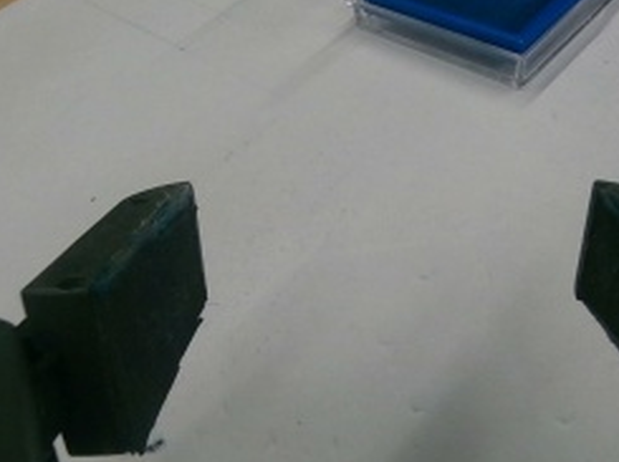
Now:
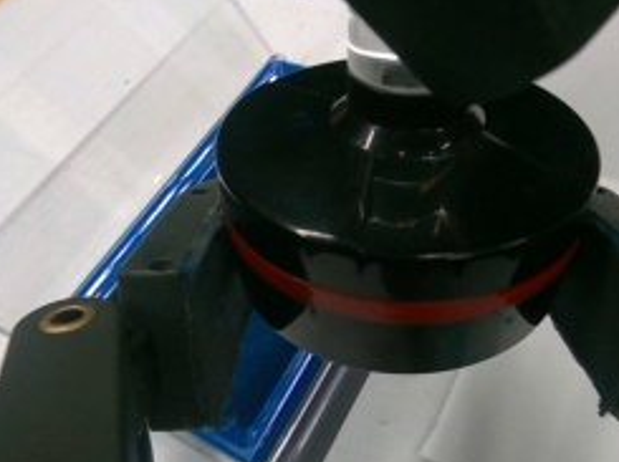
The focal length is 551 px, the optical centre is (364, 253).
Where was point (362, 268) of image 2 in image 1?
moved
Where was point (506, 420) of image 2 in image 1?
out of view
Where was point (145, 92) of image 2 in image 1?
out of view
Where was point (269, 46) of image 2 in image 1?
out of view
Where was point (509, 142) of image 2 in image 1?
out of view
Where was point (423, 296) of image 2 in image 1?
out of view
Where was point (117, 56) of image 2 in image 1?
out of view
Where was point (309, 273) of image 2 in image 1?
moved
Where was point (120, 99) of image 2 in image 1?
out of view
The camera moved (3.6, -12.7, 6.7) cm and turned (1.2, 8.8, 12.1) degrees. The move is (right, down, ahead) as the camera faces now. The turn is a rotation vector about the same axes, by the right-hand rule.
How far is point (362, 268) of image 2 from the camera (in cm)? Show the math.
Match in image 1: it moved, so can't triangulate
Depth by eye ≈ 6.4 cm
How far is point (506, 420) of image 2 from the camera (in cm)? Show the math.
Match in image 1: out of view, so can't triangulate
Depth by eye ≈ 14.2 cm
